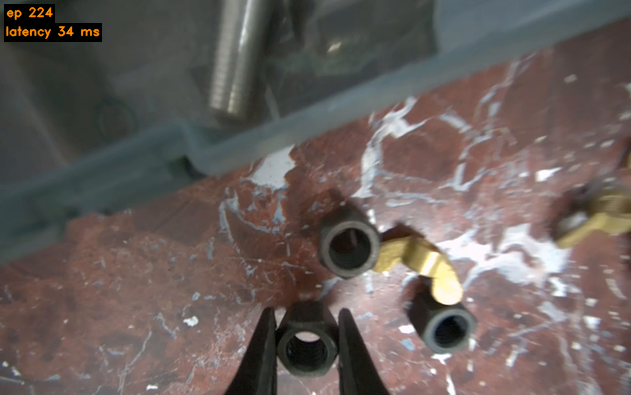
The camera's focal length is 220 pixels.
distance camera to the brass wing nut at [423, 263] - 89 millimetres.
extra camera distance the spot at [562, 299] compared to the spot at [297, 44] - 34 millimetres.
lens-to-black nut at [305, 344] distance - 93 millimetres.
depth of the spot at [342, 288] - 104 millimetres.
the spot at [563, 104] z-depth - 92 millimetres.
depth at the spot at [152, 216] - 91 millimetres.
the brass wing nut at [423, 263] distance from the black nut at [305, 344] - 58 millimetres.
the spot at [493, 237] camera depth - 103 millimetres.
